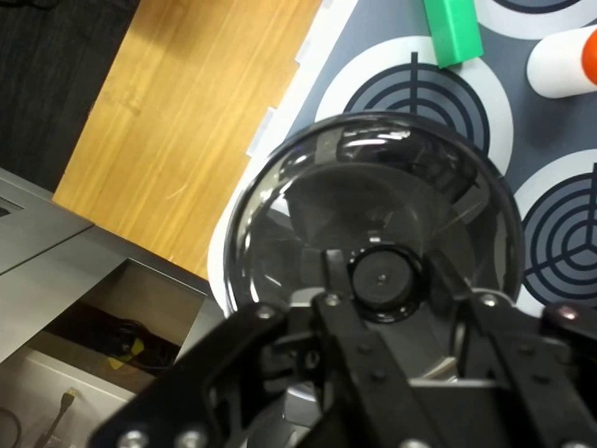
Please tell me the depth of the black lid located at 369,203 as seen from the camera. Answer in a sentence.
In this image, the depth of the black lid located at 369,203 is roughly 17.6 centimeters.
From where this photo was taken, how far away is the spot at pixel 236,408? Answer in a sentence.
The distance from the camera to the spot at pixel 236,408 is 10.1 centimeters.
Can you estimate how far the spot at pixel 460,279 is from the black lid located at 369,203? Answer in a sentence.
From the black lid located at 369,203 to the spot at pixel 460,279 it is 4.8 centimeters.
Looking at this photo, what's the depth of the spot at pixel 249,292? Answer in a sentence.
The distance between the camera and the spot at pixel 249,292 comes out to 18.2 centimeters.
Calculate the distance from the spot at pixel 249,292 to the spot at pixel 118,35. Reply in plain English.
Straight-line distance, the spot at pixel 249,292 to the spot at pixel 118,35: 112.8 centimeters.
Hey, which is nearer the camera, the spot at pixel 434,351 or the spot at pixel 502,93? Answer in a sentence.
From the camera's viewpoint, the closer of the spot at pixel 434,351 and the spot at pixel 502,93 is the spot at pixel 434,351.
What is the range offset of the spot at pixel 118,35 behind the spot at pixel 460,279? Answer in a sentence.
The spot at pixel 118,35 is more remote from the camera than the spot at pixel 460,279 by 97.0 centimeters.
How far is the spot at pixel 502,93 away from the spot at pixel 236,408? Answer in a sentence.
The spot at pixel 502,93 and the spot at pixel 236,408 are 23.9 centimeters apart.
